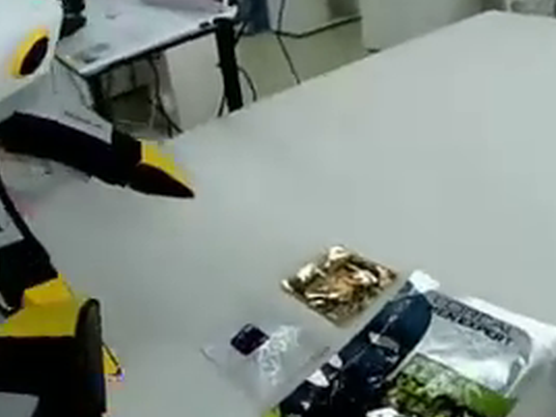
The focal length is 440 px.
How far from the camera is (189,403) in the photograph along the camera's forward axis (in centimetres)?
26.6

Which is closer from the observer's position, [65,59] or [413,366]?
[413,366]

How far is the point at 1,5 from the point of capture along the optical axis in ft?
0.508

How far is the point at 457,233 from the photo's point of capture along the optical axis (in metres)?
0.354

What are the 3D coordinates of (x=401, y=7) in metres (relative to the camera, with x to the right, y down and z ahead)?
(0.798, -1.313, 2.581)

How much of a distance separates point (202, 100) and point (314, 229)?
1.941 meters

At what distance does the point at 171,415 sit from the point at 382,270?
0.631 ft

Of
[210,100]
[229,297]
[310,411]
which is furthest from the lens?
[210,100]

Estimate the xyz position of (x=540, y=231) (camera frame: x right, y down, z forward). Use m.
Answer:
(0.221, 0.029, 0.330)

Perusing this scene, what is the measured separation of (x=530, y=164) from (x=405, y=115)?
19.1cm

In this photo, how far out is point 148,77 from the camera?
7.077 feet

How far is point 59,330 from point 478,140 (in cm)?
48.6

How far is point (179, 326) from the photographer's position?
32.3 centimetres

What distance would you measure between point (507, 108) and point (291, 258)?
0.374 meters

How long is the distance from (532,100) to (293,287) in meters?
0.444

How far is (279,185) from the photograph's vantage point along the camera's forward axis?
46.3 cm

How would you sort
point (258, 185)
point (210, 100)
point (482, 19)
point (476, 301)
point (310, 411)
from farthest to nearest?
1. point (210, 100)
2. point (482, 19)
3. point (258, 185)
4. point (476, 301)
5. point (310, 411)

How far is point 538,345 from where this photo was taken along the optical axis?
242 millimetres

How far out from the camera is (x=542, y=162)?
408mm

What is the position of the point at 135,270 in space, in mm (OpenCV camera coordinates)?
(-128, 60, 382)

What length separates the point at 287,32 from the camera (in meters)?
3.657

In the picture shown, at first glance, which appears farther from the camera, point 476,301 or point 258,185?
point 258,185
